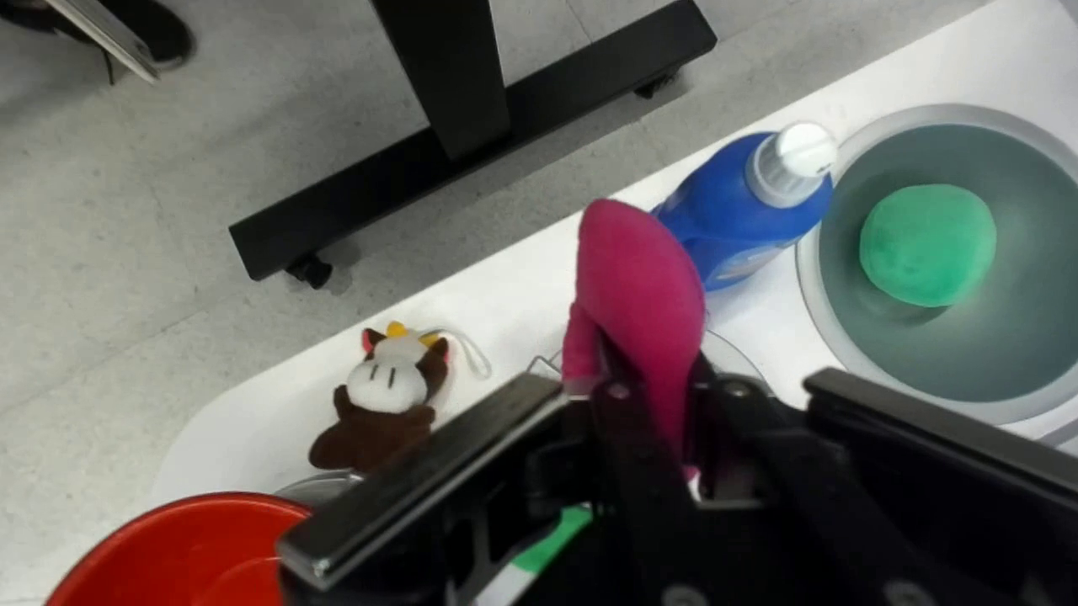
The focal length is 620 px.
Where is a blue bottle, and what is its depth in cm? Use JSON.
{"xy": [746, 204], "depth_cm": 21.9}
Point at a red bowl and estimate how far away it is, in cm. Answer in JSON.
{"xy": [196, 571], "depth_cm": 27.3}
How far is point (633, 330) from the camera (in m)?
0.143
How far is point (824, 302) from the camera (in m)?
0.306
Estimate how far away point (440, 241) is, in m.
0.791
